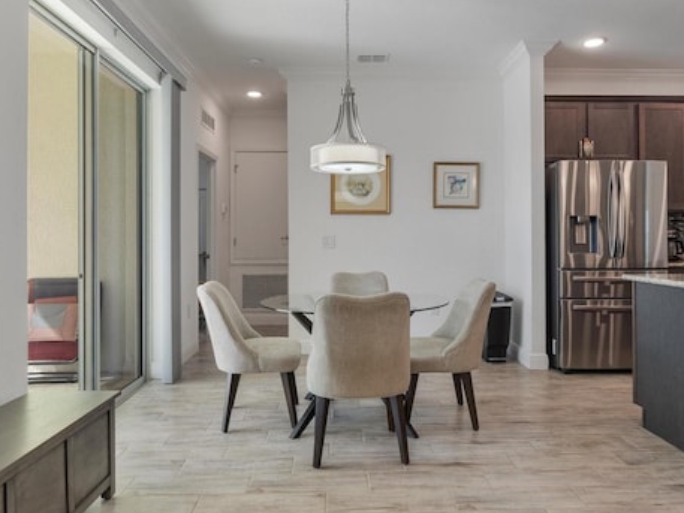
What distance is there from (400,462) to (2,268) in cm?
191

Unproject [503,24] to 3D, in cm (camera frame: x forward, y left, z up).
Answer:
(394, -121, 174)

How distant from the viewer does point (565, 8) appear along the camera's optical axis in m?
3.65

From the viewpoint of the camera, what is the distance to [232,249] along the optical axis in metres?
6.84

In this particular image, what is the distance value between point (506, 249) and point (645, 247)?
1201mm

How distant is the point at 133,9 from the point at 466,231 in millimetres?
3301

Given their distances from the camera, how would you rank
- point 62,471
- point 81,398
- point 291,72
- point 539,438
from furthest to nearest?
point 291,72 > point 539,438 > point 81,398 > point 62,471

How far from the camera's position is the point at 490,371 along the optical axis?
4.39 m

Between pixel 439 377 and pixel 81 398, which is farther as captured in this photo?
pixel 439 377

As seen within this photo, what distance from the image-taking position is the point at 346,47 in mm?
4361

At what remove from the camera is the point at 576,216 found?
14.0 ft

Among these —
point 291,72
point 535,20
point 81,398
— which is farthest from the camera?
point 291,72

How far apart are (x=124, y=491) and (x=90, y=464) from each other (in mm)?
378

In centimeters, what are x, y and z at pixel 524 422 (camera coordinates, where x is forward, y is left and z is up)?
(314, -109, -99)

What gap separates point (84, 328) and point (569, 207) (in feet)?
11.9

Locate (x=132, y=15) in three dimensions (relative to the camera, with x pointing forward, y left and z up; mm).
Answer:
(3491, 1349, 1557)

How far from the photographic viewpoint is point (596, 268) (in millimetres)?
4294

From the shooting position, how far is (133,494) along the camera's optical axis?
231 centimetres

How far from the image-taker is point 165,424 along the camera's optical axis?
126 inches

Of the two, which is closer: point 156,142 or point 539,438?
point 539,438

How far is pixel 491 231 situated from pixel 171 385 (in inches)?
125

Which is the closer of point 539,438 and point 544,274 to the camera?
point 539,438

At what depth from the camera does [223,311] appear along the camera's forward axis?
9.72 ft
